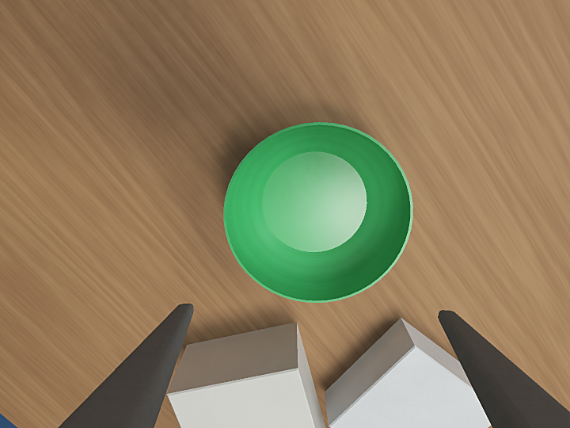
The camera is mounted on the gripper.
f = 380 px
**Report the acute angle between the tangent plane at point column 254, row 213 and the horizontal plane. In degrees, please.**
40°

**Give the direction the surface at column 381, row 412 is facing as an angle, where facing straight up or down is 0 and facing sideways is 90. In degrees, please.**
0°

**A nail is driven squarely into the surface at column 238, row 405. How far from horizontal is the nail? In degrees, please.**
90°

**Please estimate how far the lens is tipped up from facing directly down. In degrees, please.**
17°

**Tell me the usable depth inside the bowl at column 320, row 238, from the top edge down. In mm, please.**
27 mm

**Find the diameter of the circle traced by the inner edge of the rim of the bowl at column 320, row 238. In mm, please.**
90 mm

